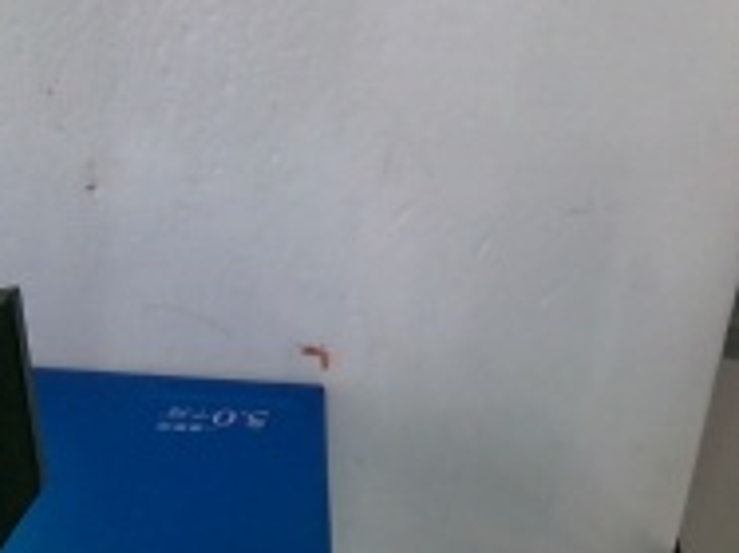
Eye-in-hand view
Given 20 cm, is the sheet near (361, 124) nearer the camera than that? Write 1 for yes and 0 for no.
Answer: 0
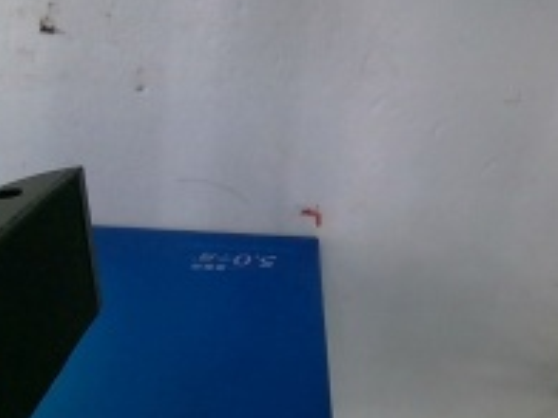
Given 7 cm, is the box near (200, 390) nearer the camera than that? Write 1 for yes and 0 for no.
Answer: 0
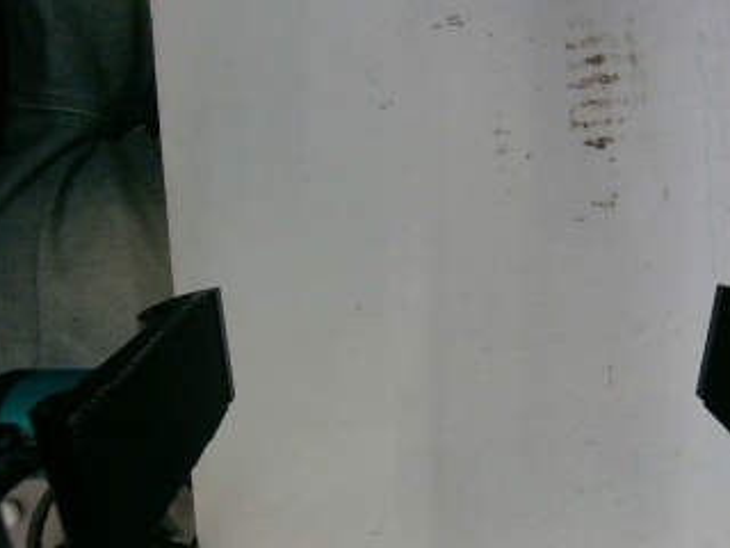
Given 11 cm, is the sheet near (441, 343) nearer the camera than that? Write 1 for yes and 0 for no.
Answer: 0
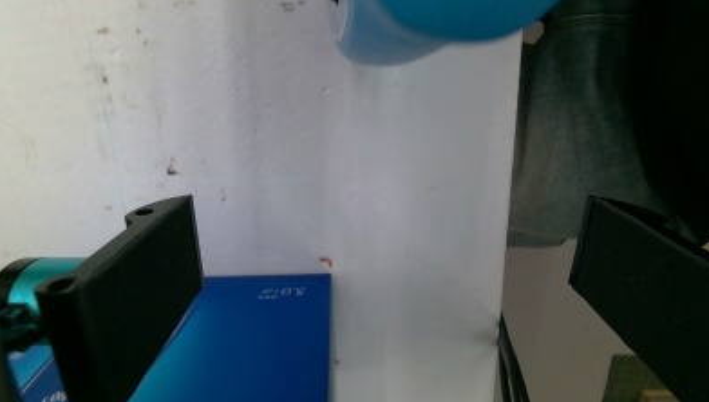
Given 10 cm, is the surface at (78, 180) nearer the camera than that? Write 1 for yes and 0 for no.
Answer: 0
